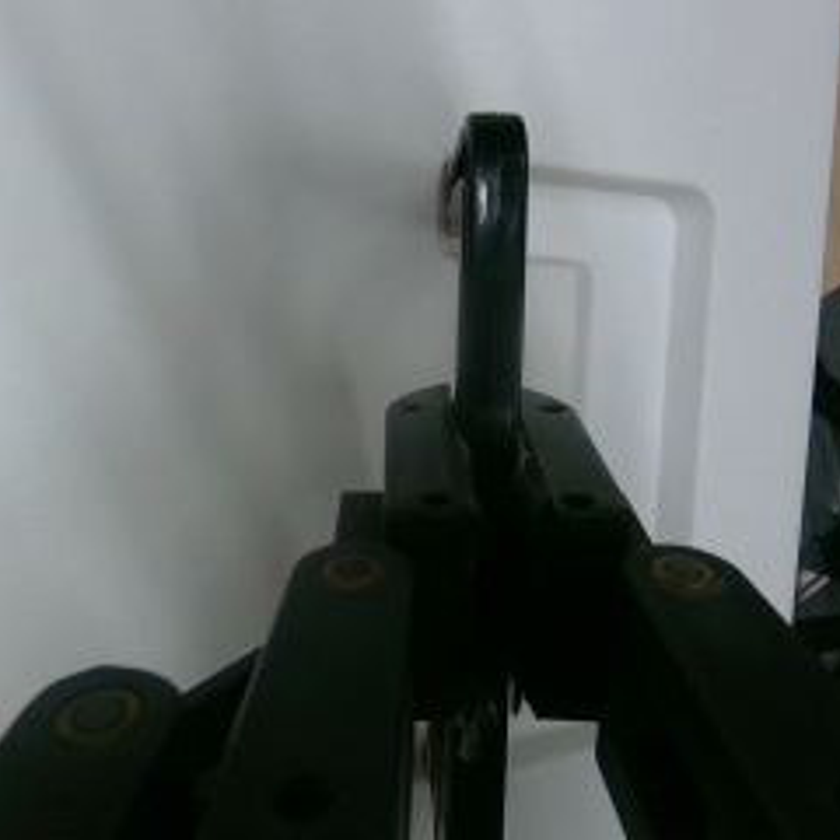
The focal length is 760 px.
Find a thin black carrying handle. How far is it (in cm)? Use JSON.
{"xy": [488, 166], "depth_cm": 8.7}
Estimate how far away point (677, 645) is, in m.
0.062
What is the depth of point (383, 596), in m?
0.069
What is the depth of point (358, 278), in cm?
18.3
